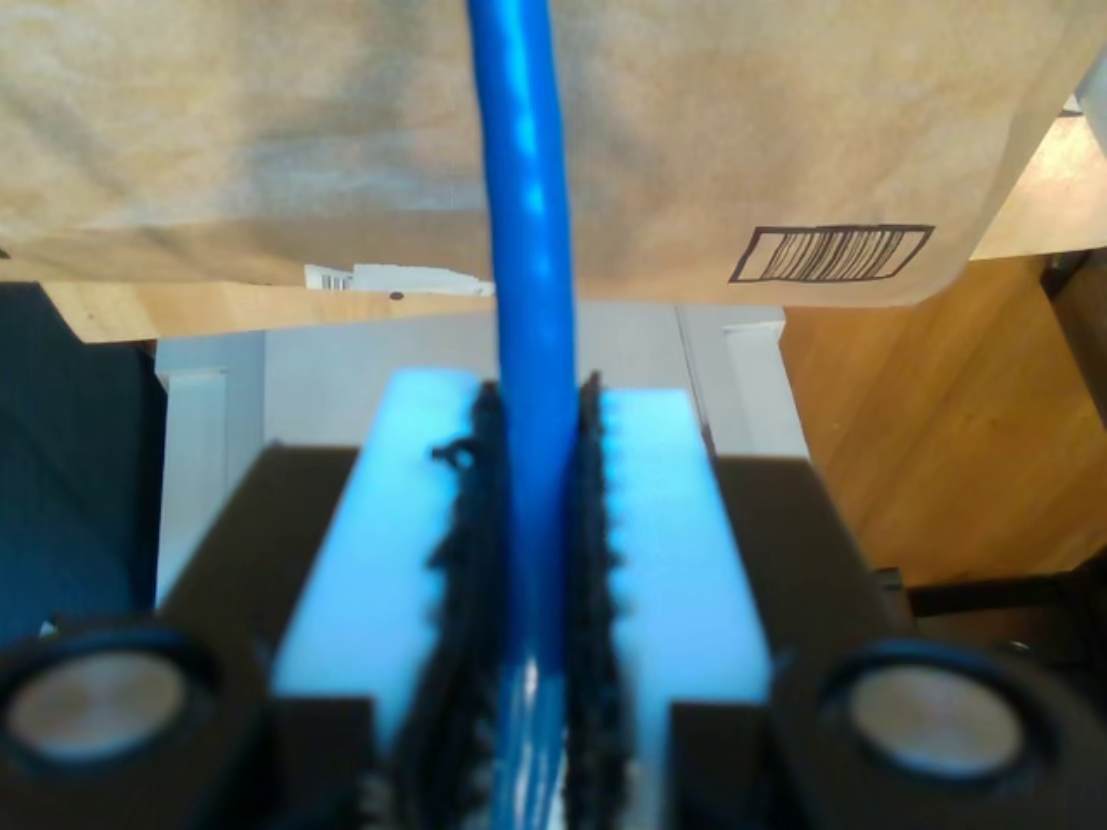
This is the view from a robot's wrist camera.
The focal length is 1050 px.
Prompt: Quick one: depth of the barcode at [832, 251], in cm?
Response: 41.2

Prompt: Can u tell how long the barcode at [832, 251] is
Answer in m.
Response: 0.069

